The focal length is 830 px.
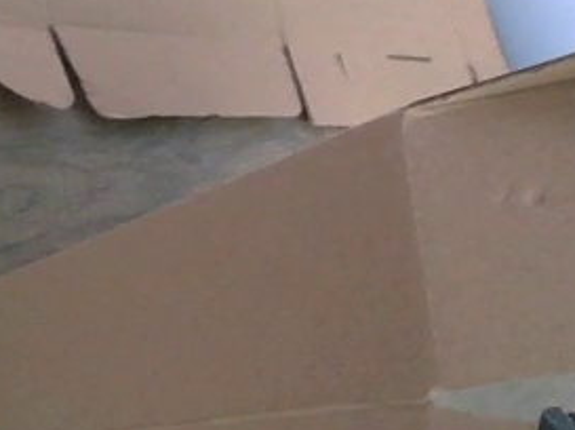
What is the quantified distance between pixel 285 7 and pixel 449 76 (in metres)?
0.20

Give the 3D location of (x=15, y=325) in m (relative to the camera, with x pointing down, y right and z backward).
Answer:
(0.039, -0.098, -0.295)

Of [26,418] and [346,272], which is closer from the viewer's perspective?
[346,272]

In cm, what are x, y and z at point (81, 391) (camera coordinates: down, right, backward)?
(5.5, -6.5, -25.9)

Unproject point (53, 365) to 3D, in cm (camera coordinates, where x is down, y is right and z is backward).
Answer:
(4.9, -7.7, -27.3)

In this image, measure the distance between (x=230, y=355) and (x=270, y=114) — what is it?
0.33m

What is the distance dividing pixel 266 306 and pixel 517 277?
0.07 m

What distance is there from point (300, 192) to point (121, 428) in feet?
0.31

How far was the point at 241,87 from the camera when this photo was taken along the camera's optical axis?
1.697 feet

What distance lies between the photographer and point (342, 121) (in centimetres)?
58.7

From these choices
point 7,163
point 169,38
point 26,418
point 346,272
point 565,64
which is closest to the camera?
point 565,64

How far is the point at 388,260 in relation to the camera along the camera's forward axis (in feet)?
0.58

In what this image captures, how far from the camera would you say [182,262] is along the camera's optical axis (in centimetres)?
22.8

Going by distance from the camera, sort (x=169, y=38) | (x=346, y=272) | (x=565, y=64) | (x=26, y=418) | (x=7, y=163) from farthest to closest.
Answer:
(x=169, y=38)
(x=7, y=163)
(x=26, y=418)
(x=346, y=272)
(x=565, y=64)

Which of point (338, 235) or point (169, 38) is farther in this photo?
point (169, 38)

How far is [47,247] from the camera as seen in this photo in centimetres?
40.1

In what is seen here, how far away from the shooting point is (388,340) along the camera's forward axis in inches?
6.83

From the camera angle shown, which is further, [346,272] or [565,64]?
[346,272]

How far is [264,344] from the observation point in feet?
0.66

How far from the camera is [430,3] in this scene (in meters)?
0.72

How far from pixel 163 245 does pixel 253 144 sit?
29.2cm

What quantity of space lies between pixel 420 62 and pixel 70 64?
0.34 meters

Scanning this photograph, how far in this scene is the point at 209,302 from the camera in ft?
0.71
